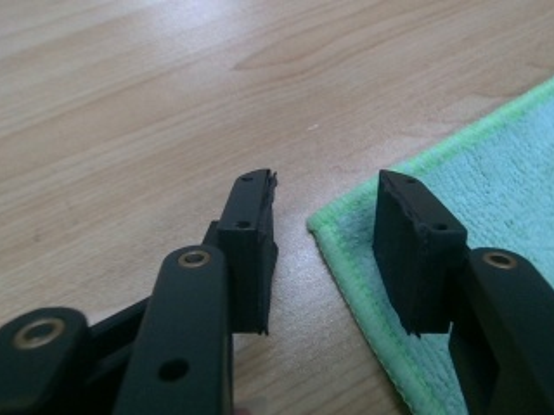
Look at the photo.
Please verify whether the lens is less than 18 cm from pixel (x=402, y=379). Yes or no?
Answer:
yes
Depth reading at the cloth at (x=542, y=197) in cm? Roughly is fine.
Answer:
12 cm
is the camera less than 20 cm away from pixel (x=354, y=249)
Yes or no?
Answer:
yes
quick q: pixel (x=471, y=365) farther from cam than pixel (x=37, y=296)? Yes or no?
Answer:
no
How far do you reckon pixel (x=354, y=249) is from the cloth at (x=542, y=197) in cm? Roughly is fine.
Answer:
7 cm
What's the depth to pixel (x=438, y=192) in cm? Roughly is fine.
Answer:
11 cm
